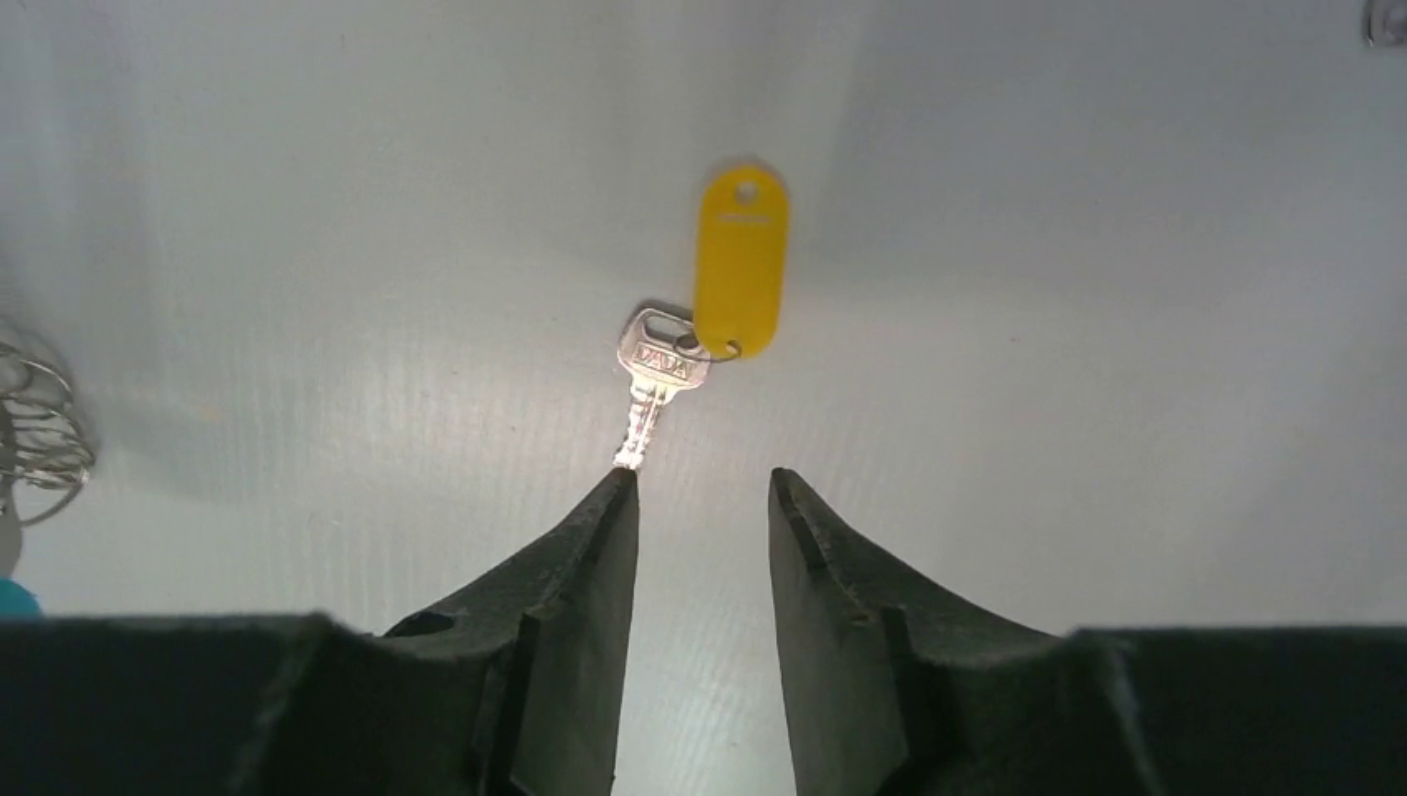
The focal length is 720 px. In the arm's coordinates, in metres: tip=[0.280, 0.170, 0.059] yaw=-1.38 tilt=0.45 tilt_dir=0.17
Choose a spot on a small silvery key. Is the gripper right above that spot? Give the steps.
Small silvery key: at (657, 340)
Going straight down, the gripper lands at: (699, 379)
Error right in the image ≈ -0.012 m
Error up in the image ≈ 0.011 m
Image right, in the arm's axes = (cos(yaw), sin(yaw)) = (cos(-1.38), sin(-1.38)) = (0.190, -0.982)
Image up, in the arm's axes = (-sin(yaw), cos(yaw)) = (0.982, 0.190)
Move = error right × image right + error up × image up = -0.012 × (0.190, -0.982) + 0.011 × (0.982, 0.190) = (0.009, 0.014) m
Goal = tip + move = (0.280, 0.170) + (0.009, 0.014) = (0.289, 0.184) m
Distance to move = √(0.009² + 0.014²) = 0.017 m
Lined up (within 0.02 m)? 0.017 < 0.02, so yes
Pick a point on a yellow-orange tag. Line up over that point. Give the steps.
Yellow-orange tag: at (740, 257)
Going straight down, the gripper lands at: (699, 379)
Error right in the image ≈ 0.010 m
Error up in the image ≈ 0.035 m
Image right, in the arm's axes = (cos(yaw), sin(yaw)) = (cos(-1.38), sin(-1.38)) = (0.190, -0.982)
Image up, in the arm's axes = (-sin(yaw), cos(yaw)) = (0.982, 0.190)
Move = error right × image right + error up × image up = 0.010 × (0.190, -0.982) + 0.035 × (0.982, 0.190) = (0.036, -0.003) m
Goal = tip + move = (0.280, 0.170) + (0.036, -0.003) = (0.316, 0.167) m
Distance to move = √(0.036² + (-0.003)²) = 0.036 m
Lined up to begin with (within 0.02 m)? 0.036 ≥ 0.02, so no
